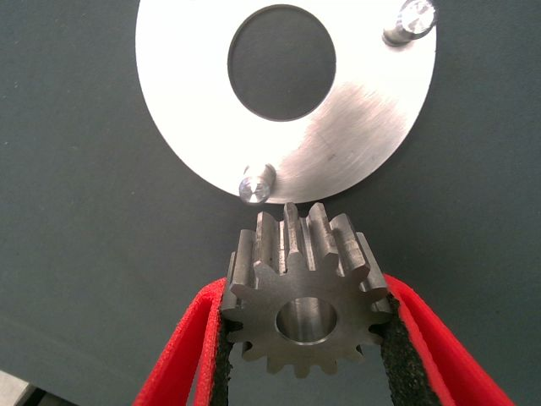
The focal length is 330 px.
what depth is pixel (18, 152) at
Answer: ~7.0 inches
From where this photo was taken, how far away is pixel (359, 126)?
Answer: ~6.1 inches
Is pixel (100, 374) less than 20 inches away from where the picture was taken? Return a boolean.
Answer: True
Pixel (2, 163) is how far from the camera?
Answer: ~7.1 inches
